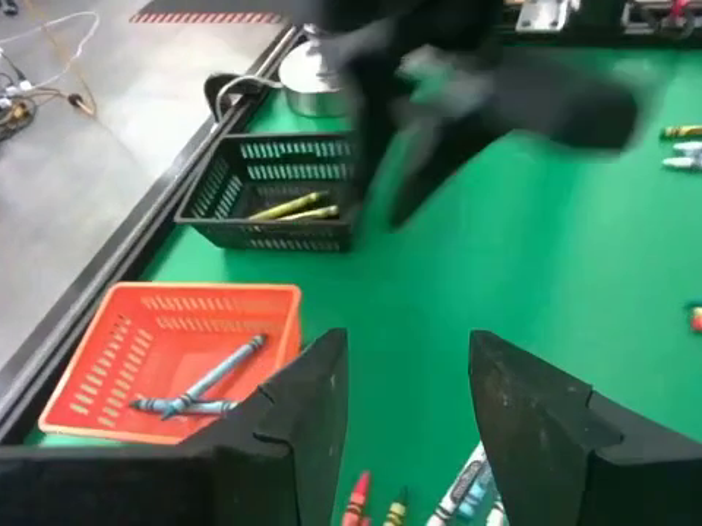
Question: Sideways distance, fingertips to the orange tray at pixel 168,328, in cm? A rough figure will do.
Answer: left 17

Question: sideways move needed to align with the blue crayon at pixel 185,401, in cm? A rough figure will do.
Answer: left 14

Question: Measure the gap from the fingertips to the gold crayon at pixel 290,206. Answer in cm. A rough figure will do.
Answer: 36

Question: Measure how far the blue crayon at pixel 185,401 sits above or below the gripper's centerline in the wrist view. Answer in cm. A rough figure will do.
Answer: down 15

Question: Along the approach vector, what's the offset from the TCP to the blue crayon at pixel 185,401, in cm? A rough figure will do.
Answer: 19

